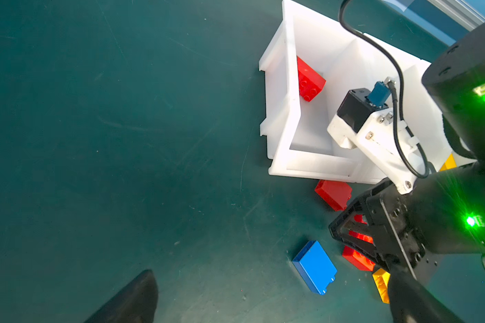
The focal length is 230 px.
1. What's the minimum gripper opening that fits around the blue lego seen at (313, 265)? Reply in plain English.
I'd estimate 0.034 m.
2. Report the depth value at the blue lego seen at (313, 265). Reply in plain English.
The depth is 0.238 m.
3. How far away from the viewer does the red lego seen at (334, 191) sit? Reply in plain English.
It's roughly 0.278 m from the lens.
